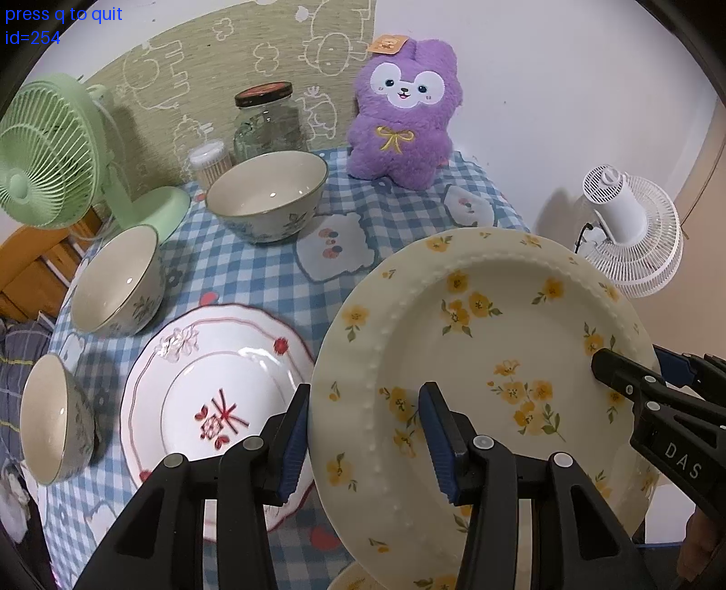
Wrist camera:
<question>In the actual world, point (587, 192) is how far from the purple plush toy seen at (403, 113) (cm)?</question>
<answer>37.2 cm</answer>
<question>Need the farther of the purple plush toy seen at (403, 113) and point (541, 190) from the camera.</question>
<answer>point (541, 190)</answer>
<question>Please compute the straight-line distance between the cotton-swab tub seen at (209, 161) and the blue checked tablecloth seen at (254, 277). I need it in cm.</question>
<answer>19.6 cm</answer>
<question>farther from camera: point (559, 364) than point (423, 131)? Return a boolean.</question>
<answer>false</answer>
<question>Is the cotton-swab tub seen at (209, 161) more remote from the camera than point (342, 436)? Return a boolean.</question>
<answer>true</answer>
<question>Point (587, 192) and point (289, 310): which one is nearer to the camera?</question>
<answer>point (289, 310)</answer>
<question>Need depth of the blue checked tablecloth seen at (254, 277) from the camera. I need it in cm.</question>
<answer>25.7 cm</answer>
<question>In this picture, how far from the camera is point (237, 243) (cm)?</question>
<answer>28.1 cm</answer>
